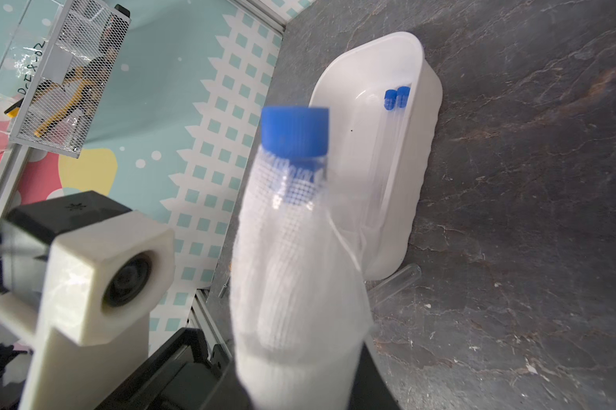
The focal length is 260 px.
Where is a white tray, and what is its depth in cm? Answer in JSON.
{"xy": [423, 76], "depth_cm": 24.4}
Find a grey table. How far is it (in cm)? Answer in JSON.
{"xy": [539, 154], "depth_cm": 20.2}
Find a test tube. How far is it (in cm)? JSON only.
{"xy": [297, 183], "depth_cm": 6.1}
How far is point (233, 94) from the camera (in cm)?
73.1
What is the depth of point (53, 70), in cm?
41.2
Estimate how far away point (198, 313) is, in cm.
63.7
